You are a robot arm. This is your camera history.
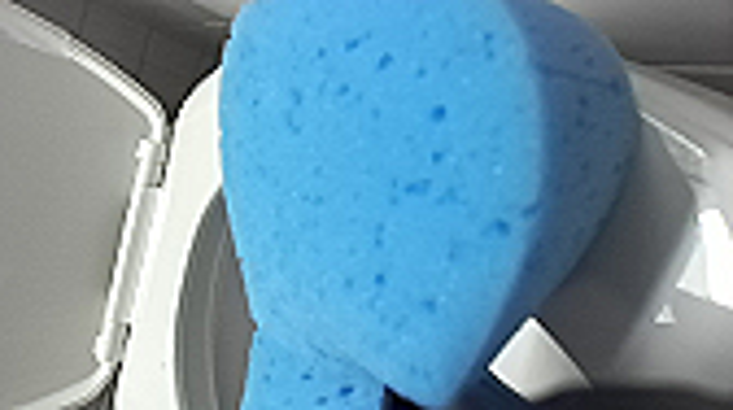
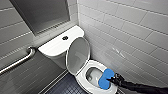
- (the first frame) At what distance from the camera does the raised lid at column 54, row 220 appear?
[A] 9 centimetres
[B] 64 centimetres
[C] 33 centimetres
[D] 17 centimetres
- C
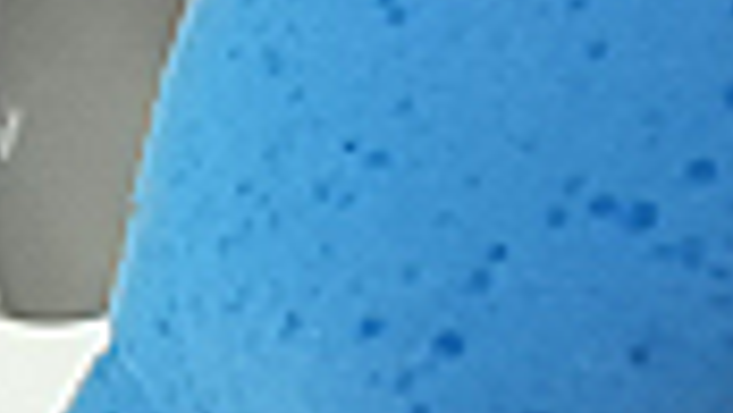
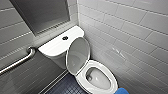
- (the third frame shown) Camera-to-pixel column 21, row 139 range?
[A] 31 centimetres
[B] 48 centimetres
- B
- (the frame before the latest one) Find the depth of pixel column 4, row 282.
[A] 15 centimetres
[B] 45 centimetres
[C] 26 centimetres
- B
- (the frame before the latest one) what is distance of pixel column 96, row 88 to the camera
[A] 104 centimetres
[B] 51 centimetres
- B
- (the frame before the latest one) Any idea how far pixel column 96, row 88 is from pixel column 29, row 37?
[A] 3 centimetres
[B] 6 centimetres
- B
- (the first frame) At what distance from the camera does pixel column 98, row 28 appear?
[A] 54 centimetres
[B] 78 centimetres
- A
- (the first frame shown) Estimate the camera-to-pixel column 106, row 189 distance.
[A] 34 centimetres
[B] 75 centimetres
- A
